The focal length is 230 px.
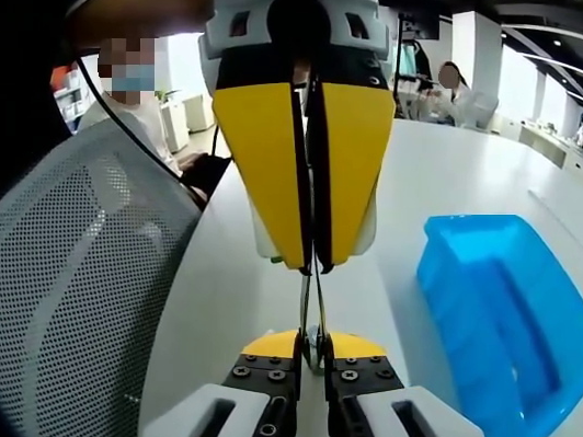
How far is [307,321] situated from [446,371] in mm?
103

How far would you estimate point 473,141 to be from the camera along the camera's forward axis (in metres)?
0.500

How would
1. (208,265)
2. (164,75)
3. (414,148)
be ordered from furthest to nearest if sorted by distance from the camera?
1. (164,75)
2. (414,148)
3. (208,265)

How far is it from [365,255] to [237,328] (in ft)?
0.396

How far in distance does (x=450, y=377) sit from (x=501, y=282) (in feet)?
0.360

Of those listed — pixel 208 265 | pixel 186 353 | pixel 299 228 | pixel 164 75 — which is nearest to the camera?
pixel 299 228

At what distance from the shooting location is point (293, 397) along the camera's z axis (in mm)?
58

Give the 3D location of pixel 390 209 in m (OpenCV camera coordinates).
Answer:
(0.111, -0.011, 0.245)

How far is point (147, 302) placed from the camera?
0.567 ft

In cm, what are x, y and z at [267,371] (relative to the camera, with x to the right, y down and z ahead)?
(-1.0, 5.5, 7.0)

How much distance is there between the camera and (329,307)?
15.4cm

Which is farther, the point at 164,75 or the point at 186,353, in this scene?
the point at 164,75

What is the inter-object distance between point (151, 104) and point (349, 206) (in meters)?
0.840

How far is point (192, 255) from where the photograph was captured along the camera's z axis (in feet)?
0.680

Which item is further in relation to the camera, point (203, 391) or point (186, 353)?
point (186, 353)

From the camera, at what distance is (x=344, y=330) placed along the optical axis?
0.454 feet

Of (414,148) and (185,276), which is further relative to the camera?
(414,148)

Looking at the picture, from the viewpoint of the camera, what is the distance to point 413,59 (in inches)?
50.79

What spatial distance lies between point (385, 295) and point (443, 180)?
248mm

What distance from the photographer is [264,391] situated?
5.9cm

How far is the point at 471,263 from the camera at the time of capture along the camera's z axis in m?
0.160

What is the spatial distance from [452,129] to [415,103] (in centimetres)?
159.5

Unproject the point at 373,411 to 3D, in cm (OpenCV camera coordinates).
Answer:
(2.0, 5.1, 4.3)
